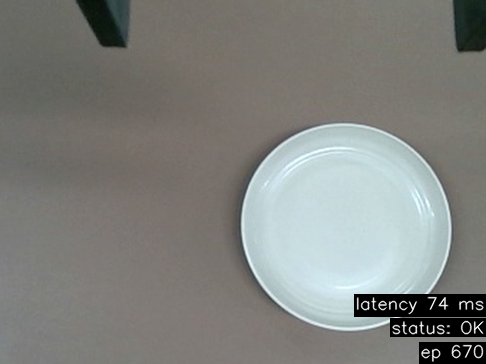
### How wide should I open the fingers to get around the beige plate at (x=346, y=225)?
About 20.0 cm

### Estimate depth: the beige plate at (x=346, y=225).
About 54.4 cm

